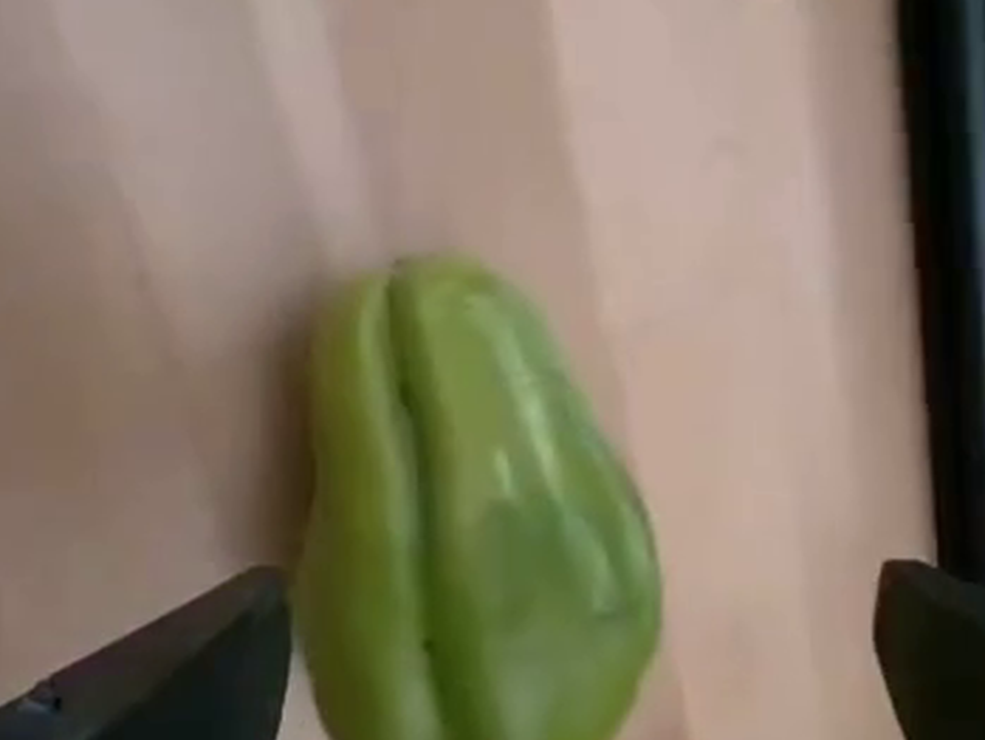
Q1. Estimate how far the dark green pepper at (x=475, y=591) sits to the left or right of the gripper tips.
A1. 0.012 m left.

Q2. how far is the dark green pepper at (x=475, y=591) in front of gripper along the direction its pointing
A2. Around 0.039 m.

